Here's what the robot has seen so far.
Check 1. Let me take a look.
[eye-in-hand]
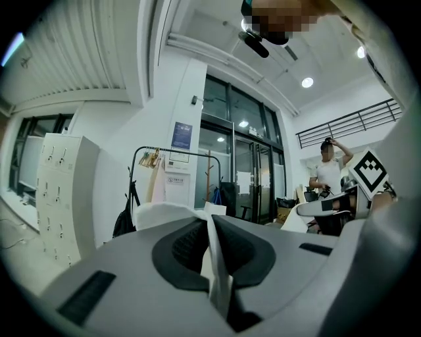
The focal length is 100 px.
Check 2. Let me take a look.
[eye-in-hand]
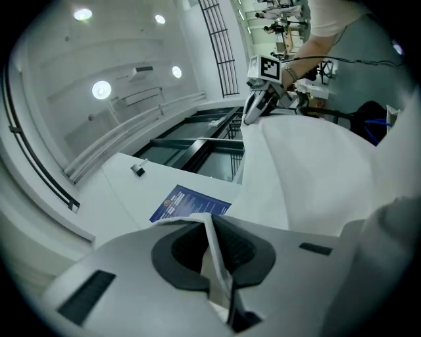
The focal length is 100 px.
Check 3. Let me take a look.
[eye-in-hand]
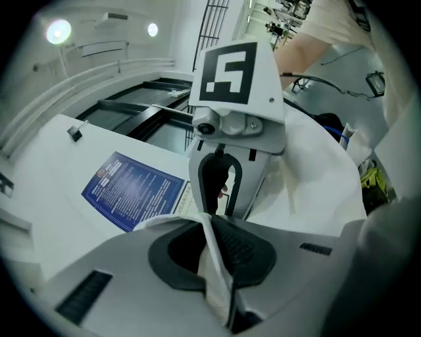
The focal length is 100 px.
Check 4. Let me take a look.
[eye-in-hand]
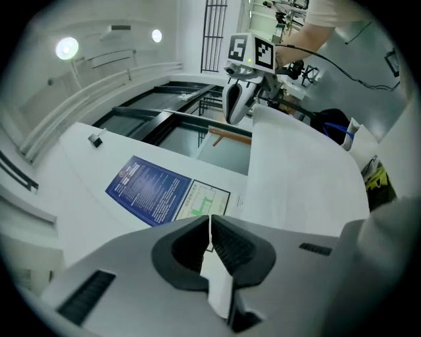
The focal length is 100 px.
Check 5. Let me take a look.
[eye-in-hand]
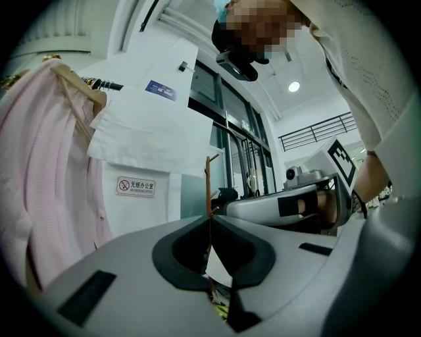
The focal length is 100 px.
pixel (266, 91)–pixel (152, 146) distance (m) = 4.79
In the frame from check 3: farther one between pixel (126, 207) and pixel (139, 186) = pixel (139, 186)
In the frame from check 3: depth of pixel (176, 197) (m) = 0.40
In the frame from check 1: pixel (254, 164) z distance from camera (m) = 2.66
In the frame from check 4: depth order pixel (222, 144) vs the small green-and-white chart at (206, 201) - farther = pixel (222, 144)
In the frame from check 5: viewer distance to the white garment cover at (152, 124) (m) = 0.28
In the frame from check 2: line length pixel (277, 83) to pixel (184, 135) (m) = 2.64
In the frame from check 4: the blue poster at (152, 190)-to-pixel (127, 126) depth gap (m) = 1.04
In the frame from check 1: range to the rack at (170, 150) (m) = 1.11
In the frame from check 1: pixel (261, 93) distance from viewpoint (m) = 3.14
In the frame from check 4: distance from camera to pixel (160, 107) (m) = 1.92
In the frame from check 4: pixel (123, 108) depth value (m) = 1.67
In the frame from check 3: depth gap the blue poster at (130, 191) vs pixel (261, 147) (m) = 0.25
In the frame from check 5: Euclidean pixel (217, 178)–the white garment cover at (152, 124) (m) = 1.32
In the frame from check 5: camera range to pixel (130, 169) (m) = 0.54
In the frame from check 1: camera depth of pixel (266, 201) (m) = 2.72
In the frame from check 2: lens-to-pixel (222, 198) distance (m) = 0.54
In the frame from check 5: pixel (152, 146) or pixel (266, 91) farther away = pixel (266, 91)
